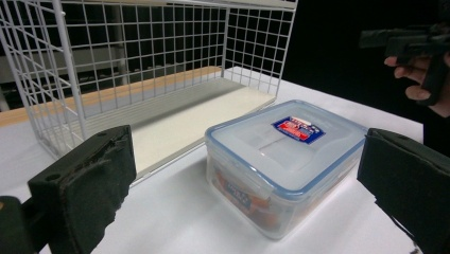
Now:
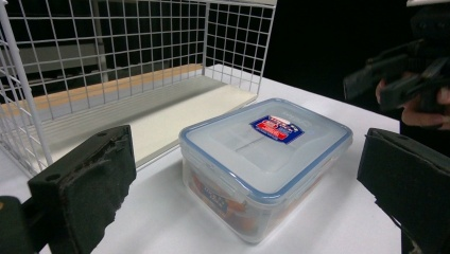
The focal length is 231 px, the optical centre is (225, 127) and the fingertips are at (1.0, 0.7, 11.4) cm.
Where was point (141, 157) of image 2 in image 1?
[168, 154]
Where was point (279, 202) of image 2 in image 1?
[303, 199]
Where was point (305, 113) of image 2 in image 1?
[325, 115]
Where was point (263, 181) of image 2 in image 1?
[287, 179]
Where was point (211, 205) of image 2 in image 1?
[235, 202]
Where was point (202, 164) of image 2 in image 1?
[227, 162]
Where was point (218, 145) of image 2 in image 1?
[242, 144]
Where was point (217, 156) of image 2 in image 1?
[242, 154]
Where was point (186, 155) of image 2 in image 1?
[211, 152]
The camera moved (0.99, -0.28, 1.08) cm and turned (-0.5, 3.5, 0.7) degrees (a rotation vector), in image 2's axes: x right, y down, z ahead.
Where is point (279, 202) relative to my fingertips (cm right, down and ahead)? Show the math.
In image 1: (303, 199)
Lens distortion: small
With the camera's turn undone = (303, 199) rotated by (0.5, -3.5, -0.7) degrees = (288, 195)
Parallax in x = 288 − 279 = 9 px, too small to triangulate
Estimated depth ≈ 18.2 cm
Right of the camera = (x − centre x) × depth / focal length = (279 − 225) × 18.2 / 231 = 4.3 cm
Down from the camera = (y − centre y) × depth / focal length = (202 − 127) × 18.2 / 231 = 5.9 cm
Offset = (right, down, depth) − fingertips = (4.3, 5.9, 18.2) − (1.0, 0.7, 11.4) = (3.3, 5.2, 6.8) cm
Would closing now pinch that exact spot? no
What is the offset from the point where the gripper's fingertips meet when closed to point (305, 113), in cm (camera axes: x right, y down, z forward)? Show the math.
In image 1: (325, 115)
Lens distortion: small
With the camera's turn undone = (325, 115) rotated by (0.5, -3.5, -0.7) degrees = (309, 112)
Parallax in x = 309 − 305 = 4 px, too small to triangulate
Estimated depth ≈ 31.2 cm
Right of the camera = (x − centre x) × depth / focal length = (305 − 225) × 31.2 / 231 = 10.8 cm
Down from the camera = (y − centre y) × depth / focal length = (113 − 127) × 31.2 / 231 = -1.9 cm
Offset = (right, down, depth) − fingertips = (10.8, -1.9, 31.2) − (1.0, 0.7, 11.4) = (9.8, -2.6, 19.8) cm
Would closing now pinch that exact spot? no
